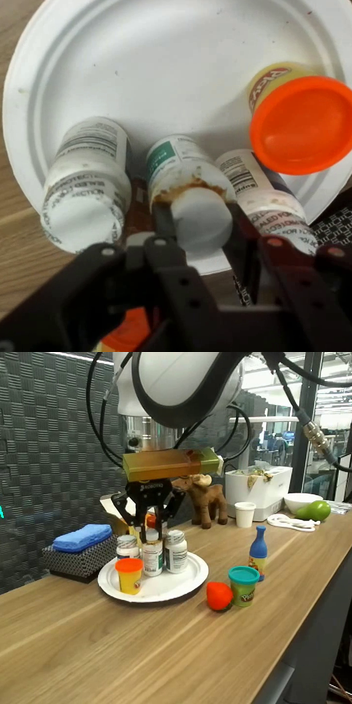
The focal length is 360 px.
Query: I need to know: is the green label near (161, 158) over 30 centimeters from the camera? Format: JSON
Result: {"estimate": false}
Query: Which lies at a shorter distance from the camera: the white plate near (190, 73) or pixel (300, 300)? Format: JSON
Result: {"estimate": "pixel (300, 300)"}
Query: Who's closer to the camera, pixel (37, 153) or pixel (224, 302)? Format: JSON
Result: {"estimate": "pixel (37, 153)"}
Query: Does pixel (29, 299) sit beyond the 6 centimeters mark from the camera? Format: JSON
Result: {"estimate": true}
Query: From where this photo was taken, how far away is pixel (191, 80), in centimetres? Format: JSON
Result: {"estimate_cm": 22.0}
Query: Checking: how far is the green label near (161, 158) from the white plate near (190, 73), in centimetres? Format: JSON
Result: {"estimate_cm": 5.9}
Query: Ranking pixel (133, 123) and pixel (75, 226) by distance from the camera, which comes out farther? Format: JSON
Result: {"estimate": "pixel (133, 123)"}
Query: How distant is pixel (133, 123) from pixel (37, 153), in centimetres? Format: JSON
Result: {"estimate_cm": 6.4}
